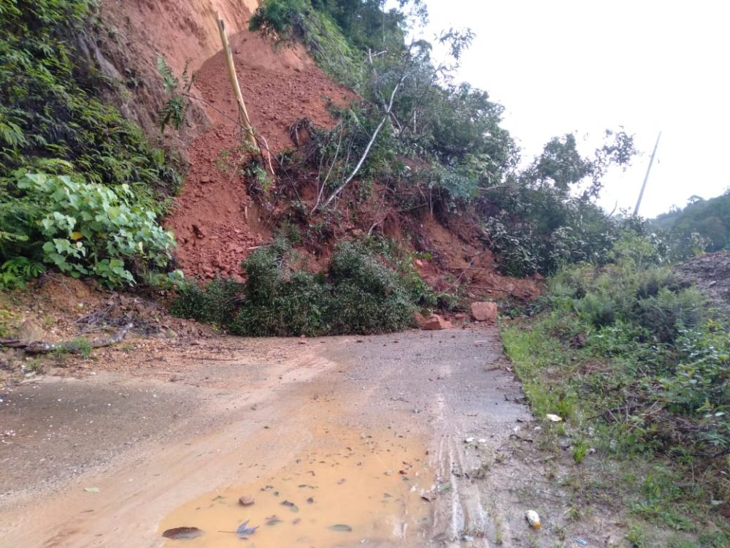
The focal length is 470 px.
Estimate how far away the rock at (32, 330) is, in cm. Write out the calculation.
Endpoints: (15, 332), (45, 332)
Physical size ≈ 32.7 cm
Size in pixels = 45 − 15 = 30 px
Depth = focal length × physical size / size in pixels = 470 × 32.7 / 30 = 512.3 cm
